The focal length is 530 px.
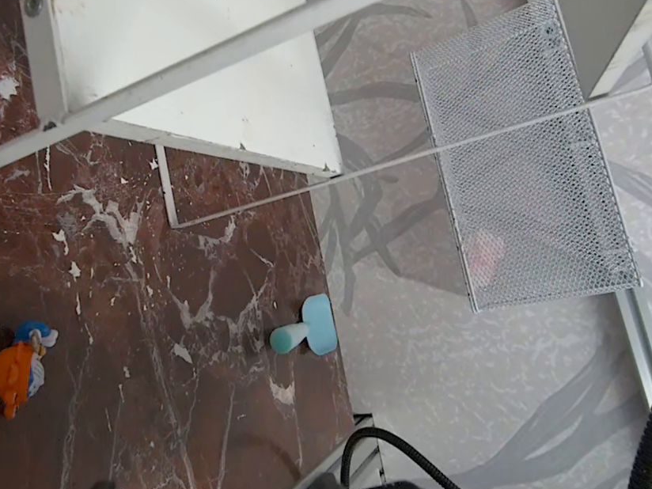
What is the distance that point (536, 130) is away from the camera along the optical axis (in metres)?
0.80

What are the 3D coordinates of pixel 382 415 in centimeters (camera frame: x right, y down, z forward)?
(7.8, 24.5, 88.1)

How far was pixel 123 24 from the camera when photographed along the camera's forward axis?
0.18 metres

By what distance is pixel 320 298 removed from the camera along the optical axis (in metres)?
0.74

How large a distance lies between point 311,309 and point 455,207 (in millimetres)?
227

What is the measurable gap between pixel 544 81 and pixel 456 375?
40.6 cm

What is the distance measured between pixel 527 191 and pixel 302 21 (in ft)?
2.40

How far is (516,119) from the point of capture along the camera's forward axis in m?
0.80

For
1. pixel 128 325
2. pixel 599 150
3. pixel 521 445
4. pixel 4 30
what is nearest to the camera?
pixel 4 30

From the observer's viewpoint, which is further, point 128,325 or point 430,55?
point 430,55

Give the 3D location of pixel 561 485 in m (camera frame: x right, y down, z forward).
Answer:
(0.299, 0.295, 0.807)

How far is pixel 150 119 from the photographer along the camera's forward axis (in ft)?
0.62

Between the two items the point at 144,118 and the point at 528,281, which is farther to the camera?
the point at 528,281

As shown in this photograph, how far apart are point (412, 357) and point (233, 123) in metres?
0.67

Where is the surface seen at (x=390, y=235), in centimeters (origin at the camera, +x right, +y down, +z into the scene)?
(9.3, -1.6, 88.4)

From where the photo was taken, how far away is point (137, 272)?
0.41 m

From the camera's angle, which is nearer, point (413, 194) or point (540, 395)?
point (540, 395)

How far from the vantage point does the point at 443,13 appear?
866 mm

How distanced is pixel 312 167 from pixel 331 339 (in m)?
0.42

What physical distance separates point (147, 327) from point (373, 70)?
2.062 ft

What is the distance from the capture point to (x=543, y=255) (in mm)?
796

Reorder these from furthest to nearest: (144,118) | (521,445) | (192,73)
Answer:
(521,445) → (144,118) → (192,73)

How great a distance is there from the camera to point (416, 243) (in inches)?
34.26
